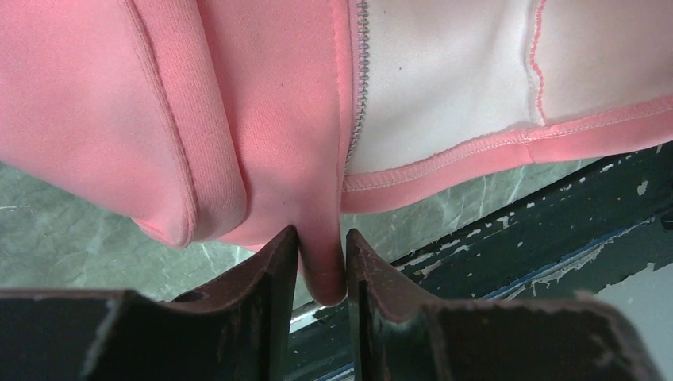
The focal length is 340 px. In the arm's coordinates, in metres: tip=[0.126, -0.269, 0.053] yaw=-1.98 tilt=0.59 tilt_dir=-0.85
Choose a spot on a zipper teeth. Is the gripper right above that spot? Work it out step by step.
Zipper teeth: at (360, 98)
Where the gripper would land: (321, 232)
Offset right in the image ≈ 0.015 m
Offset up in the image ≈ 0.057 m
Image right, in the arm's axes = (cos(yaw), sin(yaw)) = (cos(-1.98), sin(-1.98)) = (-0.398, -0.917)
Image up, in the arm's axes = (-sin(yaw), cos(yaw)) = (0.917, -0.398)
Move = offset right * image right + offset up * image up = 0.015 * (-0.398, -0.917) + 0.057 * (0.917, -0.398) = (0.046, -0.036) m
Target = tip + move = (0.126, -0.269) + (0.046, -0.036) = (0.172, -0.305) m
Distance to move = sqrt(0.046^2 + (-0.036)^2) = 0.058 m
Lined up (within 0.02 m)? 0.058 >= 0.02, so no
